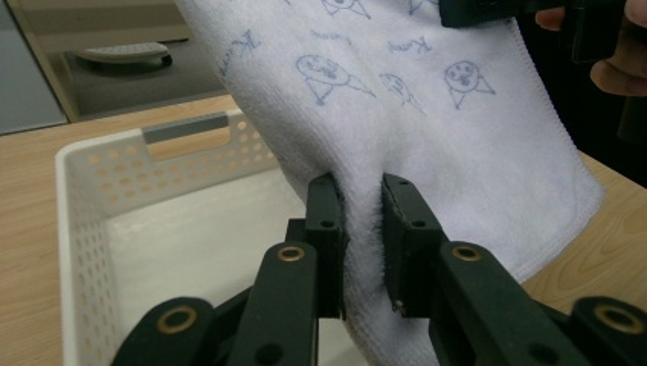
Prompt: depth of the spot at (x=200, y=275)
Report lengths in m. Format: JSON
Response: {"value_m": 0.292}

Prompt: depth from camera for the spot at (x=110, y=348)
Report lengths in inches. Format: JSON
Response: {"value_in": 8.5}

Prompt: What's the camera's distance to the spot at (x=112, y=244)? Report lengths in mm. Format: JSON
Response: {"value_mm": 304}

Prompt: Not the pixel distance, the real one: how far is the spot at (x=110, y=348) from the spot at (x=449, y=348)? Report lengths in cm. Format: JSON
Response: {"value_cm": 23.5}

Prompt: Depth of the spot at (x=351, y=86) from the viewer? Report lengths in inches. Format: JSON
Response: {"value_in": 4.1}

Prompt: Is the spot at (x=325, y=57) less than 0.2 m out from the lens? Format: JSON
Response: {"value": true}

